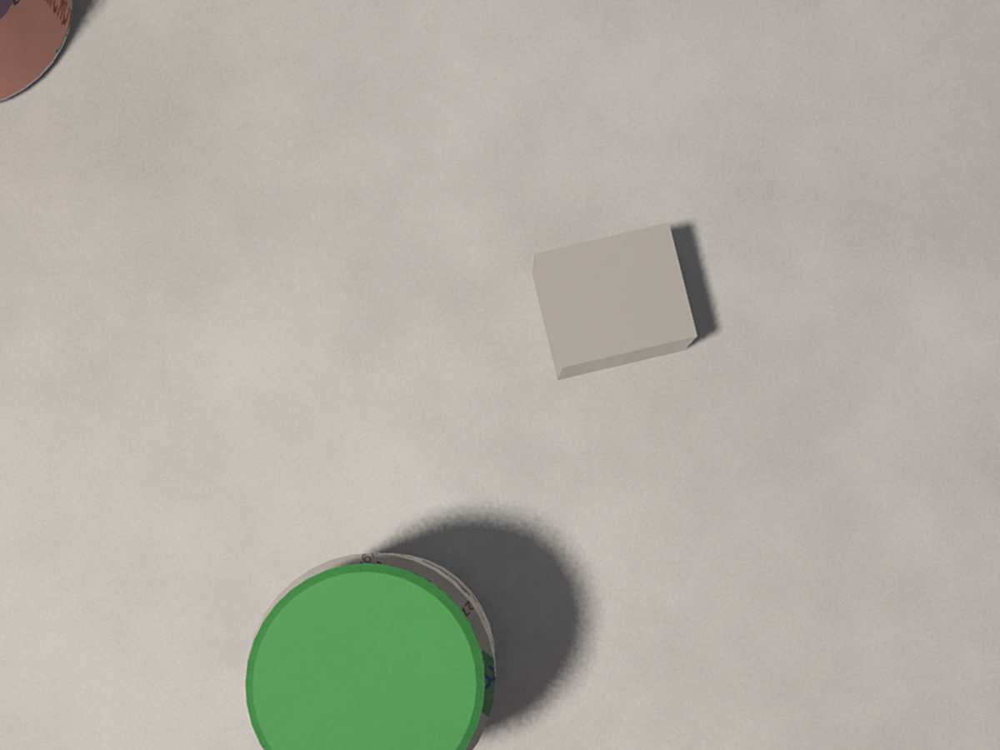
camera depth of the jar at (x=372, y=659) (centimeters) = 39.9
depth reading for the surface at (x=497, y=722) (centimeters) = 50.4
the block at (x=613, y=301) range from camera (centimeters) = 48.2
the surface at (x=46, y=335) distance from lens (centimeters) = 51.5
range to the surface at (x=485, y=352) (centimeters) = 51.5
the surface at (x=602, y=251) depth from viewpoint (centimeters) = 48.4
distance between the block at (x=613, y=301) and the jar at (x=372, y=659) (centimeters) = 13.5
